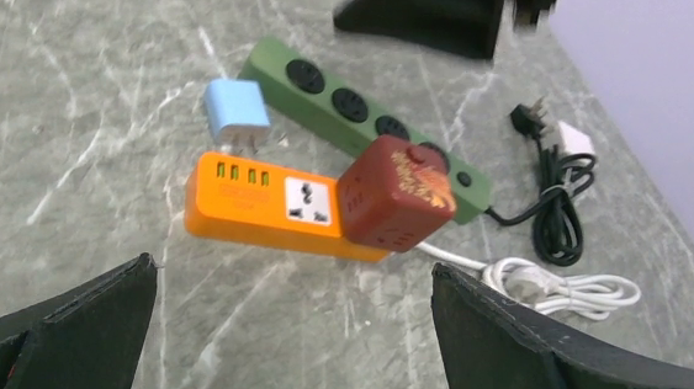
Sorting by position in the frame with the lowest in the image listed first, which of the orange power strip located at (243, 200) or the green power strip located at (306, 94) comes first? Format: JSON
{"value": "the orange power strip"}

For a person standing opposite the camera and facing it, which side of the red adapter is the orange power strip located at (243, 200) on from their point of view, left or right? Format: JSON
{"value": "right"}

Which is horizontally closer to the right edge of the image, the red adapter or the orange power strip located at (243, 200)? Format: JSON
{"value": "the red adapter"}

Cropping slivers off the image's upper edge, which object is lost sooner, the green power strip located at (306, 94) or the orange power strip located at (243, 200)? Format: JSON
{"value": "the green power strip"}

